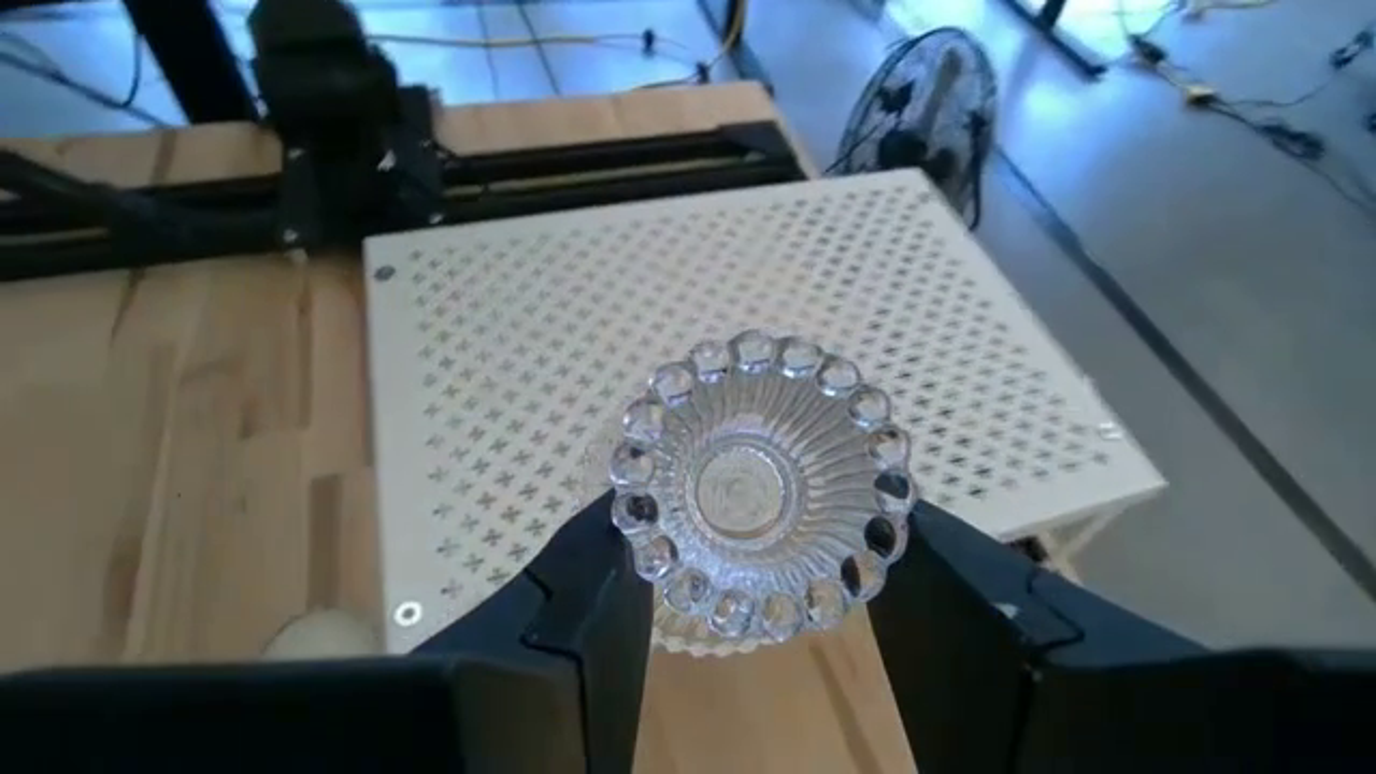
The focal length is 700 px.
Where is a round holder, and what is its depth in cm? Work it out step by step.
Position in the image: (766, 493)
Endpoints: (616, 523), (908, 450)
Span in the image = sqrt((908 - 616)^2 + (523 - 450)^2) = 301 px
Actual span: about 3.8 cm
Depth = focal length * actual span / span in the image = 700 * 3.8 / 301 = 8.8 cm
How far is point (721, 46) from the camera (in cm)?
253.8
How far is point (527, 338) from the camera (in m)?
0.318
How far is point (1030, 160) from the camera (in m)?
2.346
